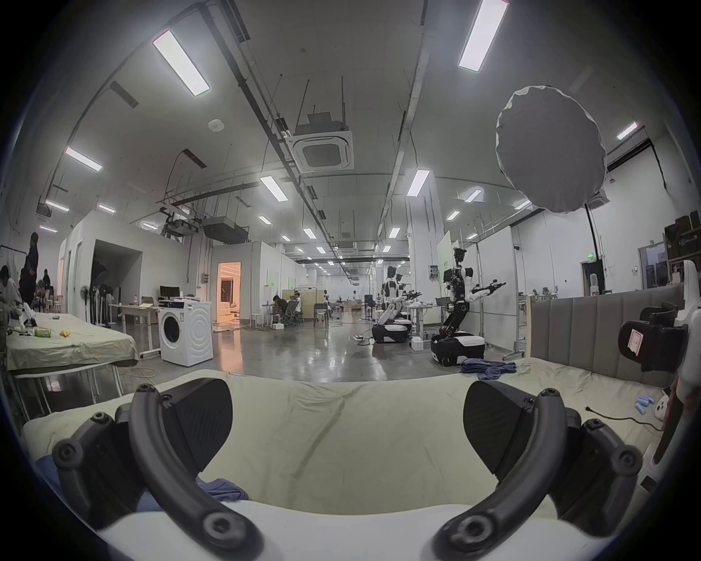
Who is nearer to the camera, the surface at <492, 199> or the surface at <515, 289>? surface at <515, 289>
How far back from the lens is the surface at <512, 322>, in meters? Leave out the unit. 2.30
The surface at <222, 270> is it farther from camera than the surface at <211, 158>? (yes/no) yes
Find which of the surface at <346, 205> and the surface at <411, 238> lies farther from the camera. surface at <346, 205>
